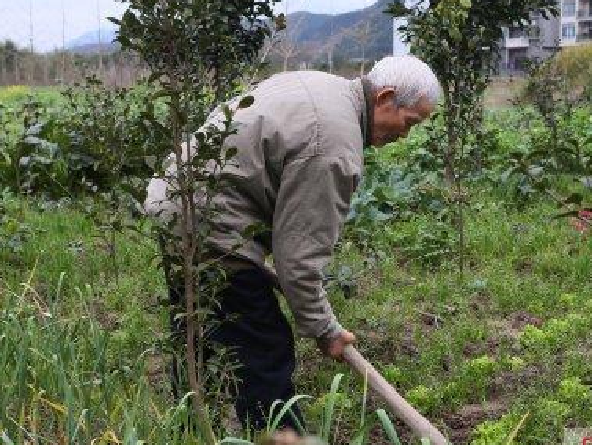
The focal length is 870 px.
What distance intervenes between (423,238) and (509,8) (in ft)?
5.36

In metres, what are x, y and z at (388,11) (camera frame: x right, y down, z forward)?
(0.63, -1.42, 5.81)

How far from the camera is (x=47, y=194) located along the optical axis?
7.81 meters

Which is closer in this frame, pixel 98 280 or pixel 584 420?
pixel 584 420

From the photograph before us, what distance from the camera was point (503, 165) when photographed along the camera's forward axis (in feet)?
27.1

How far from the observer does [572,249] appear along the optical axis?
5.66m

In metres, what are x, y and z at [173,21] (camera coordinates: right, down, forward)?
(-0.37, -0.61, 2.65)

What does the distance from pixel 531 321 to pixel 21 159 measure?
4.53 meters

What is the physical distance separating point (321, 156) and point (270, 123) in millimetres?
229

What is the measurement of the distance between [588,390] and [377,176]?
4.80m

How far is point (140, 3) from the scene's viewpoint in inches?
104

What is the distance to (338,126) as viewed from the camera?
9.84 ft

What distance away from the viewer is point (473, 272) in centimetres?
551

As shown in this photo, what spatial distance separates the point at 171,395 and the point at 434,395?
1.11 metres

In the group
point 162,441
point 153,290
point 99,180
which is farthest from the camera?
point 99,180

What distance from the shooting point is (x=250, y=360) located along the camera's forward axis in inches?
134

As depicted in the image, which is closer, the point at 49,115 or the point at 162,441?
the point at 162,441

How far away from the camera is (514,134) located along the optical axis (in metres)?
11.6

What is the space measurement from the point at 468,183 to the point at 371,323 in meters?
3.63

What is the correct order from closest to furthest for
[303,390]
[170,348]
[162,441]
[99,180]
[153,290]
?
[162,441]
[170,348]
[303,390]
[153,290]
[99,180]

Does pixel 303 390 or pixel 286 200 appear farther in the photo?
pixel 303 390

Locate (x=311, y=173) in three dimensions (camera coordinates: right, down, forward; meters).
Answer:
(0.05, -0.17, 2.95)

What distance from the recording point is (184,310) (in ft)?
9.66
